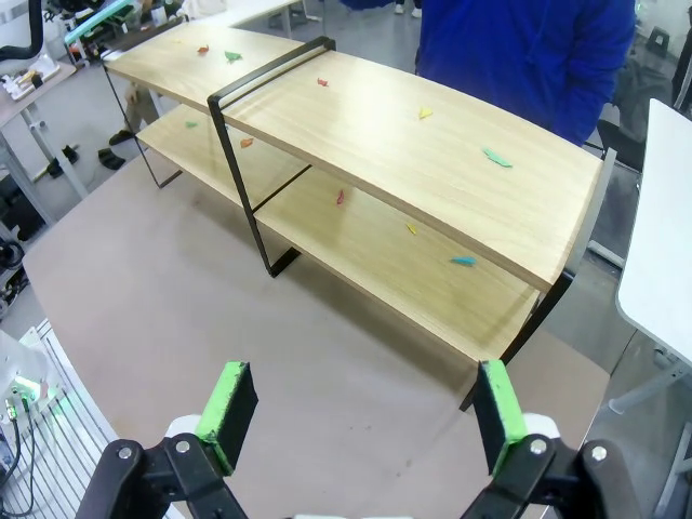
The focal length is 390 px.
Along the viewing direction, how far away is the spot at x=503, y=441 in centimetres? Approx. 9.2 centimeters
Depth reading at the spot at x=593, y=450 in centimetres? Approx. 7.5 centimeters
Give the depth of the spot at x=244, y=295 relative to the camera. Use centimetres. Approx. 67.5 centimeters
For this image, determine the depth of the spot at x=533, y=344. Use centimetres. Approx. 59.1 centimeters
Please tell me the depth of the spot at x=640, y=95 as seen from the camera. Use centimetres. Approx. 142.9 centimeters
